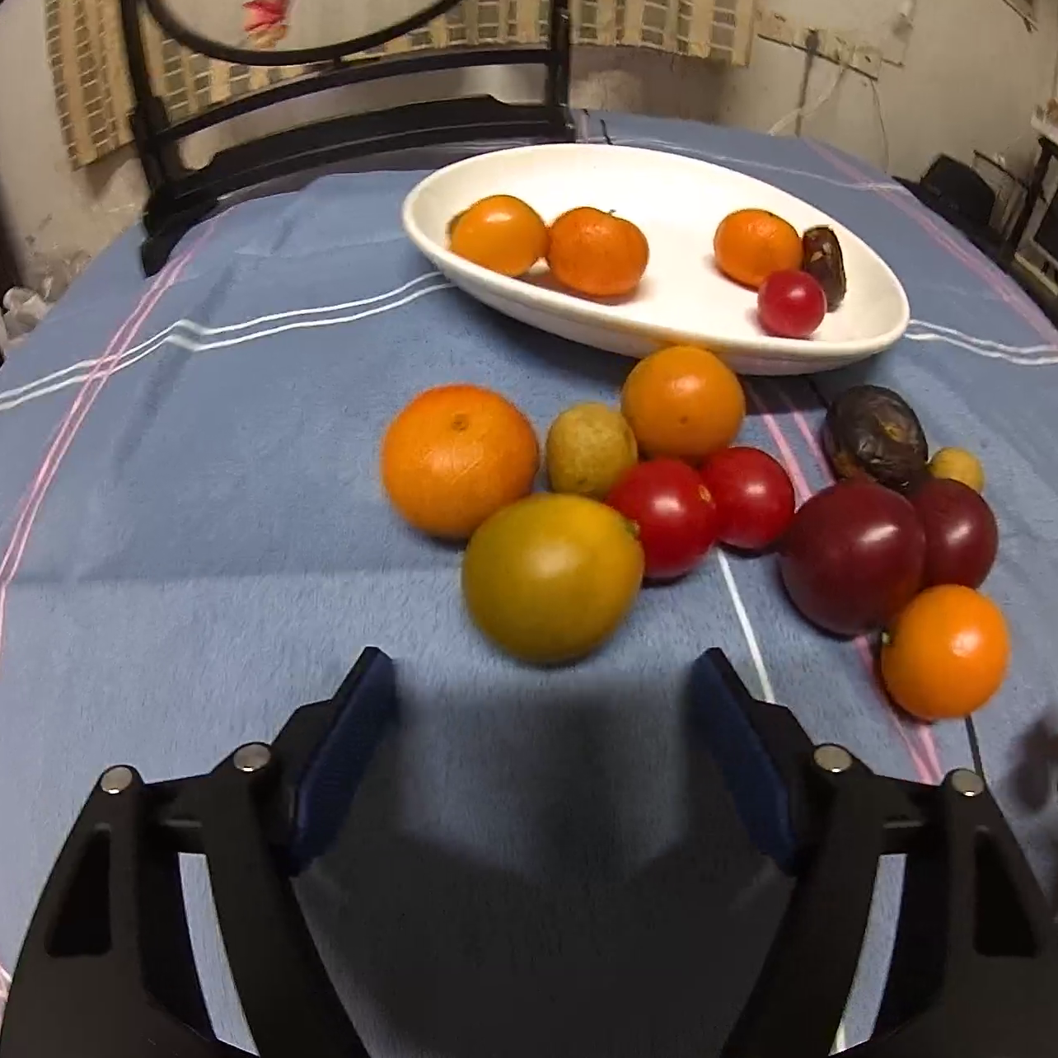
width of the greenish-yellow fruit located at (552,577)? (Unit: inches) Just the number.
1.5
